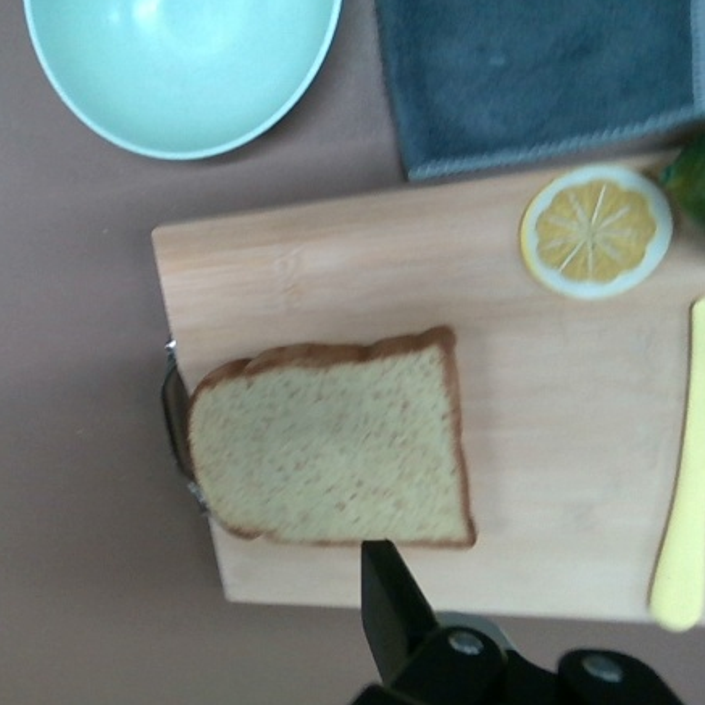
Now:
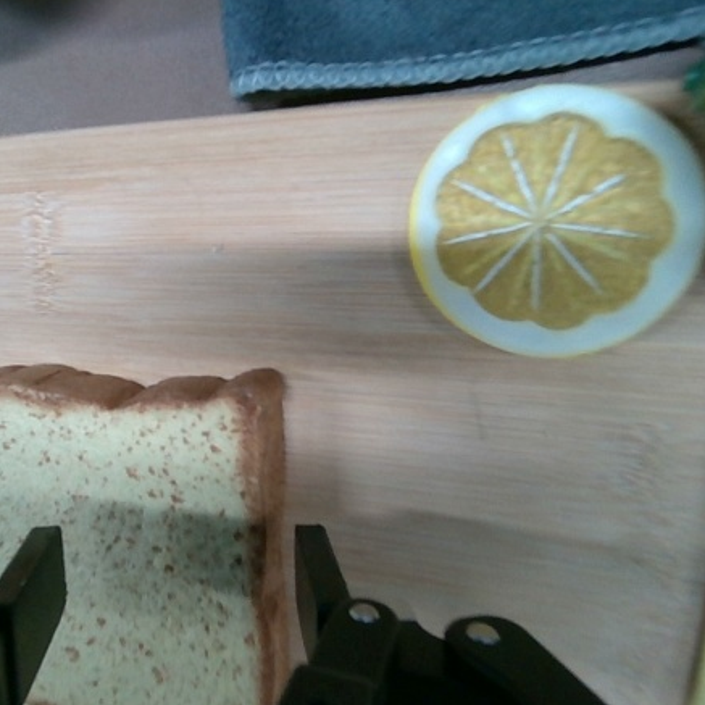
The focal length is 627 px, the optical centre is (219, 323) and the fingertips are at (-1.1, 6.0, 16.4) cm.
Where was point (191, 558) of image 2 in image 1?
[415, 436]
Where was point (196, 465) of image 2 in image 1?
[416, 384]
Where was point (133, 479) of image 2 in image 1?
[377, 399]
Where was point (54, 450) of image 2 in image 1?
[324, 392]
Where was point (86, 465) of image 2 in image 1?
[347, 396]
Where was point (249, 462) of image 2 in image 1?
[448, 377]
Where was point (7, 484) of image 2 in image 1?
[292, 417]
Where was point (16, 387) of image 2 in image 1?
[298, 360]
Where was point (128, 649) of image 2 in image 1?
[377, 495]
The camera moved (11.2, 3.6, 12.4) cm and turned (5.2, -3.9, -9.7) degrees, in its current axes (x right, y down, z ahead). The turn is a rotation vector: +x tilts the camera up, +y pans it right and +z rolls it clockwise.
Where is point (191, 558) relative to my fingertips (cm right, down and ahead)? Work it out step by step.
Same point in image 1: (415, 436)
Lens distortion: small
Corrected for the turn = (415, 436) rotated by (-5.2, 3.9, 9.7) degrees = (440, 536)
Disparity in x = 440 - 191 = 249 px
Pixels from centre = 440 - 219 = 221 px
Depth = (focal length * move right - pixels from centre * move ahead) / disparity = (627 * 11.2 - 221 * 12.4) / 249 = (7022.4 - 2740.4) / 249 = 4282 / 249 = 17.2 cm
Right of the camera = (x - centre x) * depth / focal length = (191 - 219) * 17.2 / 627 = -0.8 cm
Down from the camera = (y - centre y) * depth / focal length = (558 - 323) * 17.2 / 627 = 6.4 cm
Offset = (right, down, depth) - fingertips = (-0.8, 6.4, 17.2) - (-1.1, 6.0, 16.4) = (0.3, 0.4, 0.8) cm
If I closed now, would that point be between the fingertips? maybe
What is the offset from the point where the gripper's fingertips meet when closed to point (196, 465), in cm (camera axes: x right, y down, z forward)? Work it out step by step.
Same point in image 1: (416, 384)
Lens distortion: small
Corrected for the turn = (416, 384) rotated by (-5.2, 3.9, 9.7) degrees = (449, 482)
Disparity in x = 449 - 196 = 253 px
Pixels from centre = 449 - 219 = 230 px
Depth = (focal length * move right - pixels from centre * move ahead) / disparity = (627 * 11.2 - 230 * 12.4) / 253 = (7022.4 - 2852) / 253 = 4170.4 / 253 = 16.5 cm
Right of the camera = (x - centre x) * depth / focal length = (196 - 219) * 16.5 / 627 = -0.6 cm
Down from the camera = (y - centre y) * depth / focal length = (465 - 323) * 16.5 / 627 = 3.7 cm
Offset = (right, down, depth) - fingertips = (-0.6, 3.7, 16.5) - (-1.1, 6.0, 16.4) = (0.5, -2.3, 0.1) cm
If I closed now, would that point be between the fingertips? no
